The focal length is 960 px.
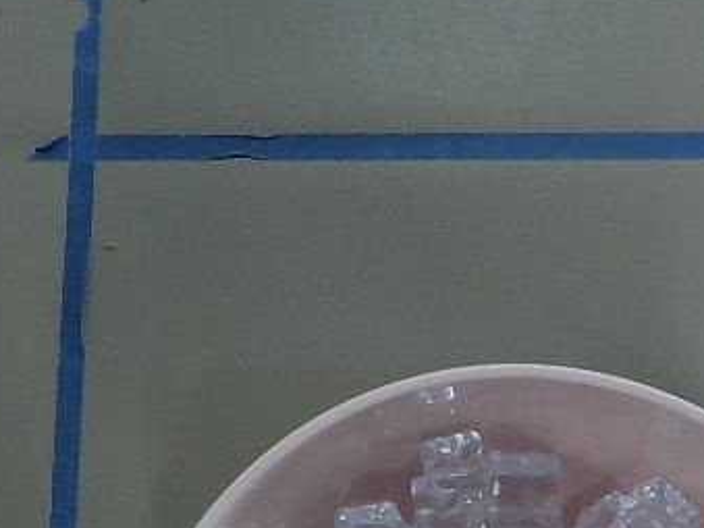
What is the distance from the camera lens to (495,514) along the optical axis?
0.30 m

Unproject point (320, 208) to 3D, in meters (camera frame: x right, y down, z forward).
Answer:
(-0.012, -0.020, 0.357)

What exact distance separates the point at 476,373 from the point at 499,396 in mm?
17

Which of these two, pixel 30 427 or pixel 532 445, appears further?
pixel 30 427

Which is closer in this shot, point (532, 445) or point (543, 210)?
point (532, 445)

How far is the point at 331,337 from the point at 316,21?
0.12 metres

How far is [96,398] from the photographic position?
1.137ft

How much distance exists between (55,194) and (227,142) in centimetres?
6.7

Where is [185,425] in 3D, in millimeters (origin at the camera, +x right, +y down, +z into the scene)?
(-60, 58, 344)

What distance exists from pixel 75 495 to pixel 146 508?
26 mm

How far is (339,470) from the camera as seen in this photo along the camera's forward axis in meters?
0.28

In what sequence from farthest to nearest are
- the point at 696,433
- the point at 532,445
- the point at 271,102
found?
the point at 271,102 > the point at 532,445 > the point at 696,433

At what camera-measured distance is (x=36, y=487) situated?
341mm

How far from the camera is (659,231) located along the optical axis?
0.35m

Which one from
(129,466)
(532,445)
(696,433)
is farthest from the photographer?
(129,466)

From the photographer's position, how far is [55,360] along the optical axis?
34.9cm

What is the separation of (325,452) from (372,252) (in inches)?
4.33

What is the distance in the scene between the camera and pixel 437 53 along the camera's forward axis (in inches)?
14.40

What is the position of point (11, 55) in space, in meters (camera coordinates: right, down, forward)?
(-0.130, -0.079, 0.370)

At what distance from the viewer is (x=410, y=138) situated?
1.183 feet

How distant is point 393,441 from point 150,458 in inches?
4.22

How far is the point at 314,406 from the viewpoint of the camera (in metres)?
0.34
